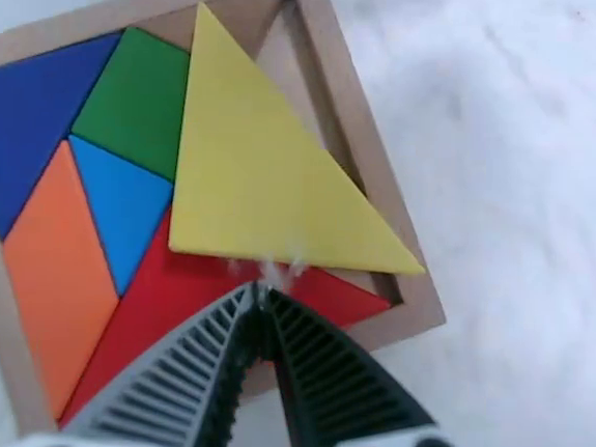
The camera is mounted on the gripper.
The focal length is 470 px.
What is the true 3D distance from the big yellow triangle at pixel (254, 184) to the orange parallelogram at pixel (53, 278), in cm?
Straight line: 5.6 centimetres.
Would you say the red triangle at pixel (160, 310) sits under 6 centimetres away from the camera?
No
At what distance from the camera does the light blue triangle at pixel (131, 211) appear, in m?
Its depth is about 0.118 metres.
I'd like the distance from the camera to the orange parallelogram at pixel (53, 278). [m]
It's roughly 0.116 metres from the lens.
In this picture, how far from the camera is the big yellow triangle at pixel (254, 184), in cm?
That's 12.1 centimetres.
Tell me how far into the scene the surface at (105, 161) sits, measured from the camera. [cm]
Roughly 11.7 centimetres from the viewpoint.
